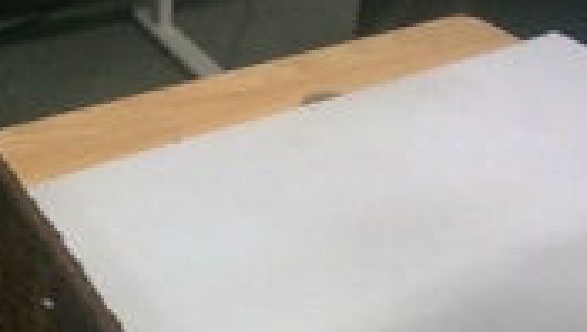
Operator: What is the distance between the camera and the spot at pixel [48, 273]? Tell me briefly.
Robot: The spot at pixel [48, 273] sits about 0.22 metres away.
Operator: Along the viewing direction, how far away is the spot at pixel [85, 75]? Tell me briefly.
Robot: It's roughly 1.78 metres from the lens.
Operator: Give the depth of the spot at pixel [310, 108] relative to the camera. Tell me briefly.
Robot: Roughly 0.55 metres from the viewpoint.
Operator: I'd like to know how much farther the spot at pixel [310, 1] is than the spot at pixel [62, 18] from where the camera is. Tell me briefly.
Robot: By about 0.33 metres.
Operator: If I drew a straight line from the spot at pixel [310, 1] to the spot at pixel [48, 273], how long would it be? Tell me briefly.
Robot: That's roughly 2.19 metres.
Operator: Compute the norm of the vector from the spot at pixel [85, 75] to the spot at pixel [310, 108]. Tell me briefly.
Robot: Around 1.35 metres, point to point.
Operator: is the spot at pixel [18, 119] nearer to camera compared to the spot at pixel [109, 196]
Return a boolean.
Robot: false
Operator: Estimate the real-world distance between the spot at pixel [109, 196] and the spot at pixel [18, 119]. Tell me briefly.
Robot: Straight line: 1.27 metres.
